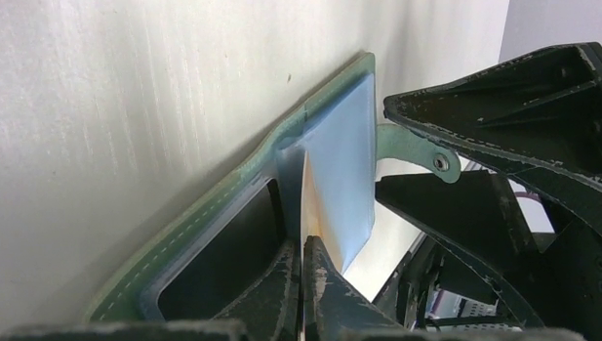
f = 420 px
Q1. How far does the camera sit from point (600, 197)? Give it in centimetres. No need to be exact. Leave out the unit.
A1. 14

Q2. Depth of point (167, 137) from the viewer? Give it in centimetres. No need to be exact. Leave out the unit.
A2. 11

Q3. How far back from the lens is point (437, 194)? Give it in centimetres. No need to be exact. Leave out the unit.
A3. 23

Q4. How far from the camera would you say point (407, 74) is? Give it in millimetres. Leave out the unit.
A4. 250

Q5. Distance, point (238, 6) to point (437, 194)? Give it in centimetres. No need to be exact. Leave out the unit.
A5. 16

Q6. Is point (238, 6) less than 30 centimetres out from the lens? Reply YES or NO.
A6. YES

